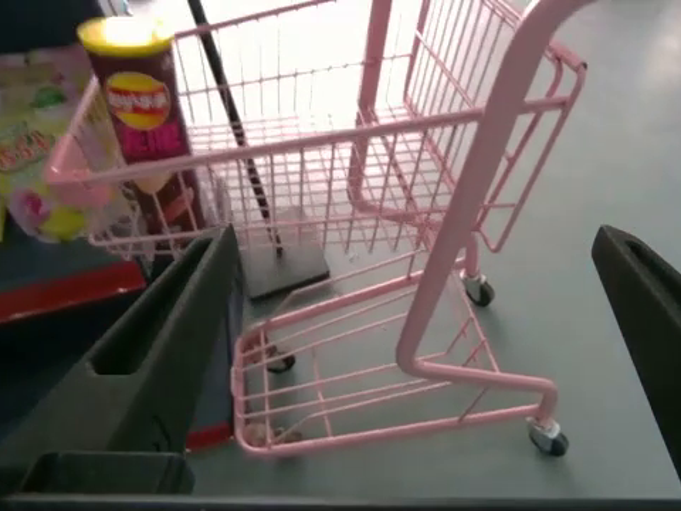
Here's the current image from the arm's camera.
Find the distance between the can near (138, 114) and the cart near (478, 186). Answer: The can near (138, 114) and the cart near (478, 186) are 29.9 cm apart.
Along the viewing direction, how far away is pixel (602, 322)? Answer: In camera coordinates, pixel (602, 322) has a depth of 110.5 cm.
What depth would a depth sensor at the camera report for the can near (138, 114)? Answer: The camera is separated from the can near (138, 114) by 40.6 cm.
